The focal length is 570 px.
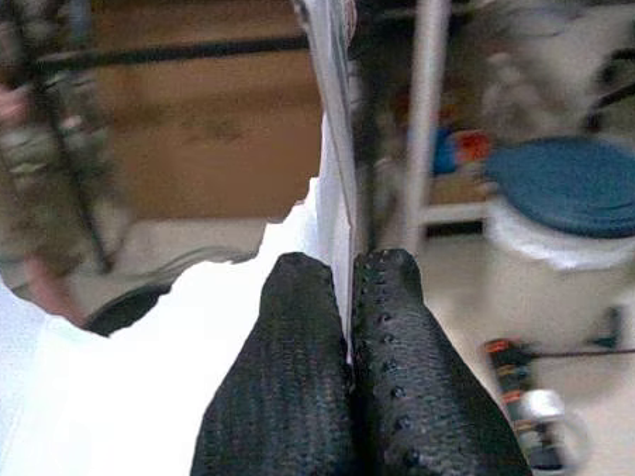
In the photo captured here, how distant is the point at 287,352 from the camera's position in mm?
62

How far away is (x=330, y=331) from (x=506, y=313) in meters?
0.943

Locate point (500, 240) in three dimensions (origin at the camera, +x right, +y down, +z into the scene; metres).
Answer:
(0.276, 0.004, 0.876)

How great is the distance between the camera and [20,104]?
86.6 centimetres

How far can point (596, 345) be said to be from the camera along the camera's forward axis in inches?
38.22

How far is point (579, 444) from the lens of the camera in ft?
2.821

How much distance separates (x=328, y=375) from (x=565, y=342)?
980mm

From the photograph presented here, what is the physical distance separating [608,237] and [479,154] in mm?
397

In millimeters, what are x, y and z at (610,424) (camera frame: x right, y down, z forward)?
(442, 282, 880)

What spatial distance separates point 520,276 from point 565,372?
0.654 ft

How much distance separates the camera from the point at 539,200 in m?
0.819

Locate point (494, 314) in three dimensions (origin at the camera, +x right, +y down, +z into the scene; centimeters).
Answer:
(30.0, 13.1, 98.2)

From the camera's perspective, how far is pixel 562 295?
86.1cm

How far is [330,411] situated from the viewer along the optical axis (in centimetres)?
5.7

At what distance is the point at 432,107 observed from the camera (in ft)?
3.099

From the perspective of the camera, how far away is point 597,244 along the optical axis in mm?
791

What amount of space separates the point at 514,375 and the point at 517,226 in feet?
0.809
